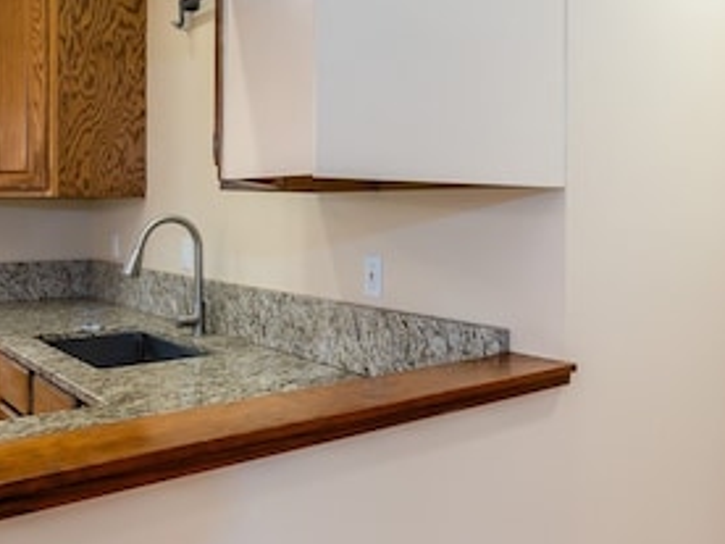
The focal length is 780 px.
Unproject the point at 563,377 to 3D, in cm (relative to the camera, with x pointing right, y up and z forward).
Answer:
(41, -21, 156)

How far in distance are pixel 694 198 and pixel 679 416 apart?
0.53m

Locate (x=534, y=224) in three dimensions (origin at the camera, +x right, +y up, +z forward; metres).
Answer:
(0.36, 0.10, 1.60)

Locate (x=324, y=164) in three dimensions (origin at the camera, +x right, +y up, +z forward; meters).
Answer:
(-0.05, 0.16, 1.16)

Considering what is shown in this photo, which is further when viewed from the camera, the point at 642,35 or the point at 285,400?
the point at 642,35

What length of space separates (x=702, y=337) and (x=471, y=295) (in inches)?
24.9

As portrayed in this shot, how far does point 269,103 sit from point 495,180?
1.43ft

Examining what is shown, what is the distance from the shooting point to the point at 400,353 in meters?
1.92

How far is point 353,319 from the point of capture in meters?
2.06

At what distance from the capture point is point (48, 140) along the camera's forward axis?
298 cm

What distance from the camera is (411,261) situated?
6.17 feet

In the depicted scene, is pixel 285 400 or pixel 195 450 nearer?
pixel 195 450

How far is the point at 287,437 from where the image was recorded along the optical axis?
1.20 m

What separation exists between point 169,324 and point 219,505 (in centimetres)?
176

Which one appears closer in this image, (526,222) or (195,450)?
(195,450)

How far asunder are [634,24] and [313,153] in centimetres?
93

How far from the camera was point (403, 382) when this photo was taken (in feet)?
4.79

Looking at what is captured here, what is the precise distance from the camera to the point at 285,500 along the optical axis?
1.25 meters

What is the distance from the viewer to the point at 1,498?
964mm

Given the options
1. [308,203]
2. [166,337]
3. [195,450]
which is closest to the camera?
[195,450]

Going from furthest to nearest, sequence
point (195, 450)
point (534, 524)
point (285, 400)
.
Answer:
point (534, 524), point (285, 400), point (195, 450)

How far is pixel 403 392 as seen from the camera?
4.53ft

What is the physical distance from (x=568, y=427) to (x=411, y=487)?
0.41 meters
